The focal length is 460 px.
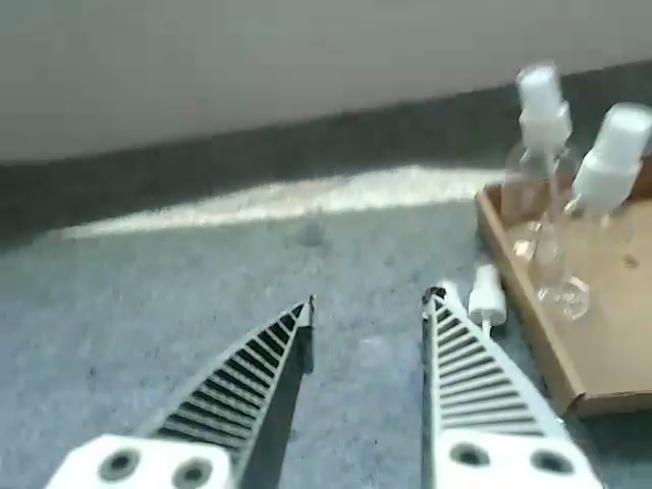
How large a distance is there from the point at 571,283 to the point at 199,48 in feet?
1.217

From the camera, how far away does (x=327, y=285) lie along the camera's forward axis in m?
0.342

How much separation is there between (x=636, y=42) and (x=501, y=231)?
0.278 metres

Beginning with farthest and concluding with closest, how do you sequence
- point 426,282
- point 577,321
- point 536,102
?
point 426,282
point 577,321
point 536,102

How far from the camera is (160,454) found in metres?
0.076

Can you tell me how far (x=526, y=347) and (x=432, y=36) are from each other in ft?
0.947

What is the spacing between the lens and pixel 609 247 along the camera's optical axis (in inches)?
12.36

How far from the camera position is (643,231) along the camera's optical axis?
316 mm

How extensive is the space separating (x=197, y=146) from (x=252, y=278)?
0.201 meters

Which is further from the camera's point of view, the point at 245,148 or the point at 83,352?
the point at 245,148

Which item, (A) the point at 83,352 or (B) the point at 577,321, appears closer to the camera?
(B) the point at 577,321

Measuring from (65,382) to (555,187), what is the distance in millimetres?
355

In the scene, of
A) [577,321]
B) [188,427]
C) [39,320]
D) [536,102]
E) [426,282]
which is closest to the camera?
[188,427]

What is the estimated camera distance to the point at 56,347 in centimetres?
35.7

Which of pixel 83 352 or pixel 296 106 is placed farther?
pixel 296 106

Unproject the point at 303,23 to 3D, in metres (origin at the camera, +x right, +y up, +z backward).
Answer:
(-0.020, 0.197, -0.413)

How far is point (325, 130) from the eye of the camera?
0.464m

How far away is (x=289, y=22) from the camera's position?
0.412 meters

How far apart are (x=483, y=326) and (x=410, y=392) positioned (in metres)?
0.062

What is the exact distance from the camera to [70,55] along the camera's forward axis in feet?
1.429

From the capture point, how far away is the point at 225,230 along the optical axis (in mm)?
401

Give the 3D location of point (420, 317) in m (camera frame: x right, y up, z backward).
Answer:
(0.064, -0.049, -0.310)

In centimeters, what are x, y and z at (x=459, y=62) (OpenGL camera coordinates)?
(12.9, 17.3, -44.0)
